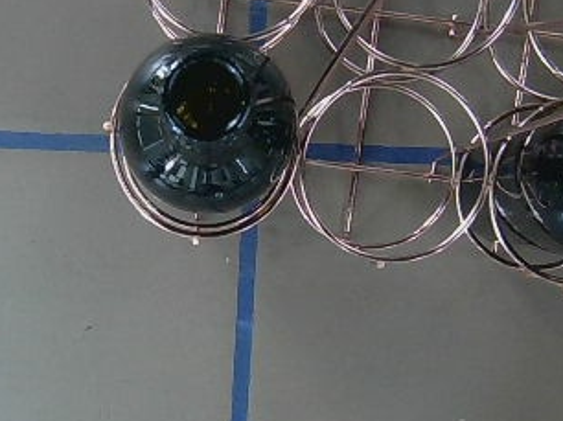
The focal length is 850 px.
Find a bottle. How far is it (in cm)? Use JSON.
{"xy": [206, 129], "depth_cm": 24.2}
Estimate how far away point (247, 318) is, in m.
0.507
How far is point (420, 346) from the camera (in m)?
0.508
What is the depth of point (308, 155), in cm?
49.4
